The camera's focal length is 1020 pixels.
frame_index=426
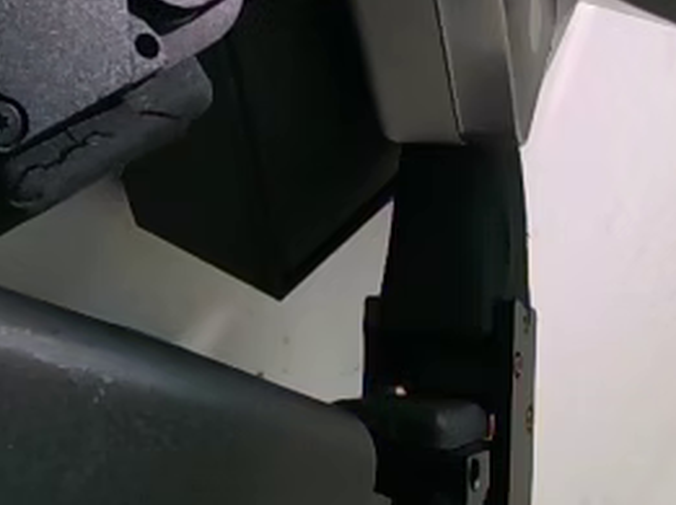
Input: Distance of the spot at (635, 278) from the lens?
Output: 493mm
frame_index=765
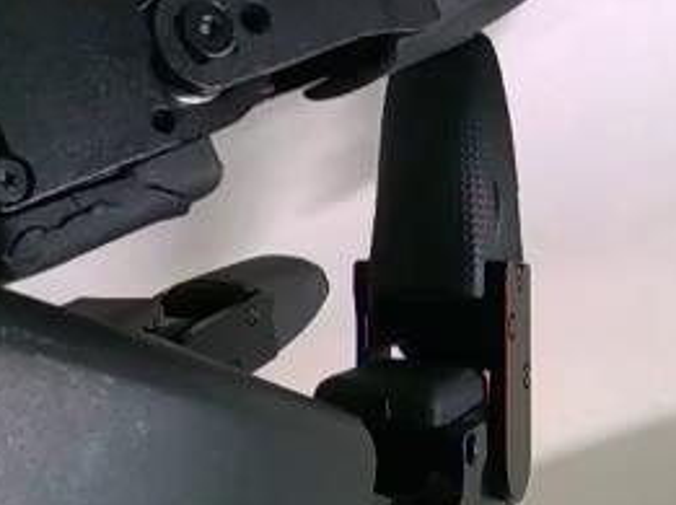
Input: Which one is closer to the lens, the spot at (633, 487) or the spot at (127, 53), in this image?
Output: the spot at (127, 53)
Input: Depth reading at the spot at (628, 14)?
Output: 374mm
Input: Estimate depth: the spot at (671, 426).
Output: 1046mm
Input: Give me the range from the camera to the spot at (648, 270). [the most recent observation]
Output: 1040mm
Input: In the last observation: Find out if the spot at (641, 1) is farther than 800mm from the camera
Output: no
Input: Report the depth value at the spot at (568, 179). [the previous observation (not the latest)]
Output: 370mm
